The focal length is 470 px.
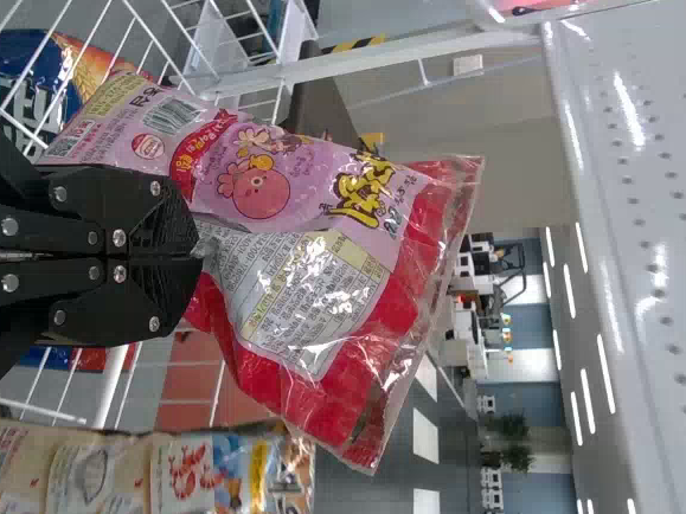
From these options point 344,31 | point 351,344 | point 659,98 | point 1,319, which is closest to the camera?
point 1,319

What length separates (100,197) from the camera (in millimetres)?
122

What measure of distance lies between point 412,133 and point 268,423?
5.829 ft

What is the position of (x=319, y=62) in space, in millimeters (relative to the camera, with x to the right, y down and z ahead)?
(-23, -193, 458)

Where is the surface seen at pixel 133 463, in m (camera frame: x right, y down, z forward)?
(-0.106, 0.105, 0.238)

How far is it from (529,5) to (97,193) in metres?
2.117

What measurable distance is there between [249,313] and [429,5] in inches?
88.59

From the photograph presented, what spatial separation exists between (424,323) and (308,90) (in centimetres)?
125.6

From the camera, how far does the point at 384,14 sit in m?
2.218

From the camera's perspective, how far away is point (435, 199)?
213 mm

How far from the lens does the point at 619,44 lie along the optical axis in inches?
13.77

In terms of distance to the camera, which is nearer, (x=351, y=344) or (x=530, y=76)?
(x=351, y=344)

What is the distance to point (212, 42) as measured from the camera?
2069 millimetres

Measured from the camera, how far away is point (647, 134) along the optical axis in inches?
12.03

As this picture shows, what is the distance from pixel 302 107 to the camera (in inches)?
50.55

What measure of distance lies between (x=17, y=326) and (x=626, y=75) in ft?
1.288

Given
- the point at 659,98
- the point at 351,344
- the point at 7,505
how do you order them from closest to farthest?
the point at 351,344, the point at 7,505, the point at 659,98

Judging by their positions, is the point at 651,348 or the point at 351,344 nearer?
the point at 351,344

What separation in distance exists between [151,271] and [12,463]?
177 millimetres

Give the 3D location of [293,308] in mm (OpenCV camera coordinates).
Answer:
(-18, 19, 171)

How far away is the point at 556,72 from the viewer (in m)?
0.357

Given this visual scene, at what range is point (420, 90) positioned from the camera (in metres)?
1.881

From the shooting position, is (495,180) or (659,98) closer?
(659,98)
